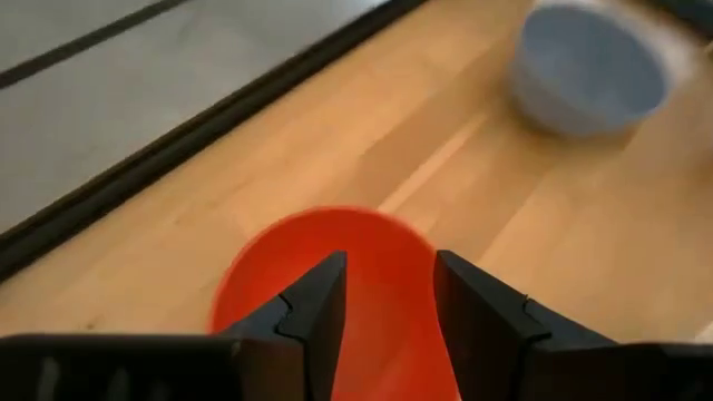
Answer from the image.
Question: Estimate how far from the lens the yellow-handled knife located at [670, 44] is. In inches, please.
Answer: I don't see a yellow-handled knife.

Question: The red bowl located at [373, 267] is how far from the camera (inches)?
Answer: 10.7 inches.

